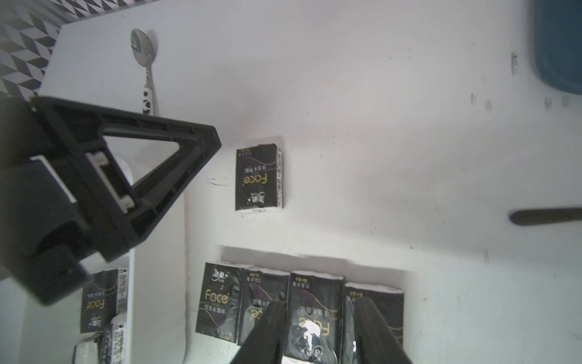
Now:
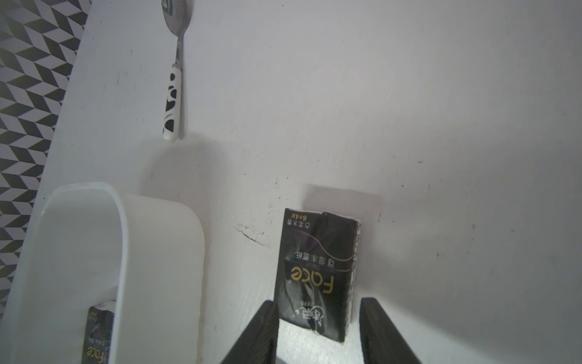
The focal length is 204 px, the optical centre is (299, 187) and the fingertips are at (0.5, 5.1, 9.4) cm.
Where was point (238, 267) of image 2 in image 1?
[210, 205]
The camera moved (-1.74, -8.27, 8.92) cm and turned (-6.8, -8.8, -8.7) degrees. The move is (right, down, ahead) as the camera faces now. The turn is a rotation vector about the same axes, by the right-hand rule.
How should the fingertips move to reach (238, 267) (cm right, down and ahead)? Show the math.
Match in image 1: (210, 205)
Lens distortion: small
Without the rotation = (210, 205) rotated by (6.8, 8.8, 8.7) degrees = (245, 170)
Shift in y = 170 − 267 = -97 px
Pixels from centre = 170 − 187 = -17 px
Depth = (focal length × move down − pixels from centre × move ahead) ÷ shift = (204 × (-8.27) − (-17) × 8.92) ÷ (-97) = (-1687.08 − (-151.64)) ÷ (-97) = -1535.44 ÷ (-97) = 15.8 cm
Right of the camera ≈ -4.8 cm
Down from the camera ≈ 5.8 cm
From the fingertips = (right, down, depth) − fingertips = (-4.8, 5.8, 15.8) − (0.5, 5.1, 9.4) = (-5.3, 0.7, 6.4) cm
Between the fingers? no
